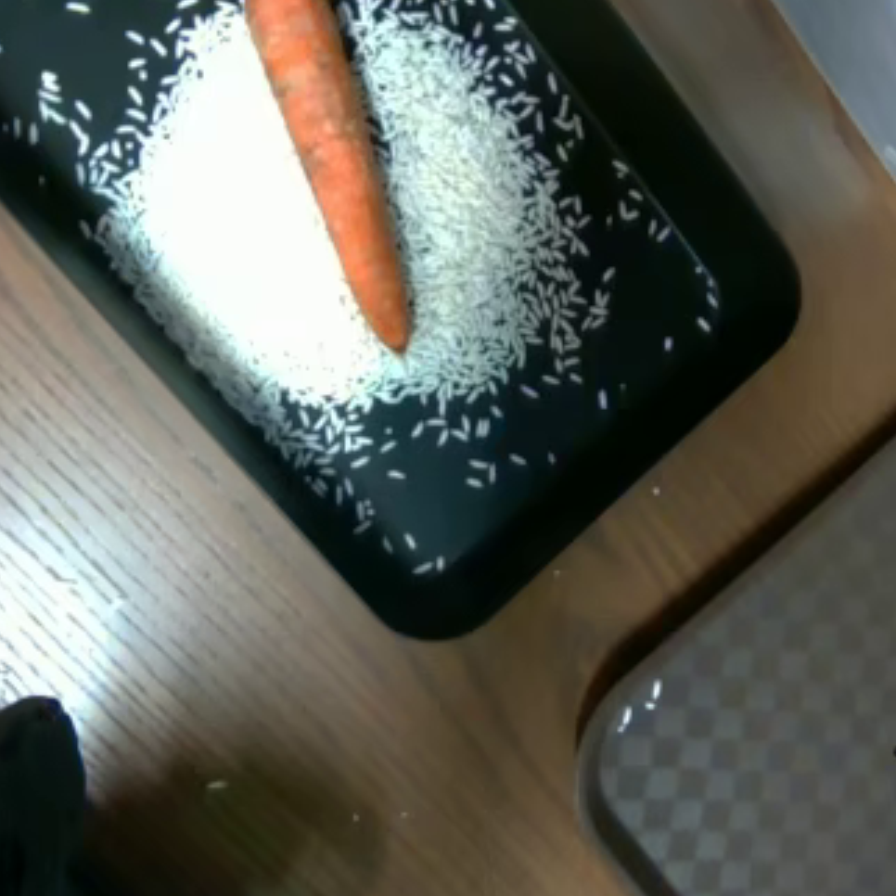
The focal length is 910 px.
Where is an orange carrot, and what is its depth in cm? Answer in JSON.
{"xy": [290, 15], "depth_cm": 28.0}
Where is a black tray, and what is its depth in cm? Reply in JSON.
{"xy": [702, 268], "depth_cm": 34.4}
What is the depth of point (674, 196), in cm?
33.4
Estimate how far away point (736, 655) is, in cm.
35.7
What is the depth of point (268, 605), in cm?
31.5
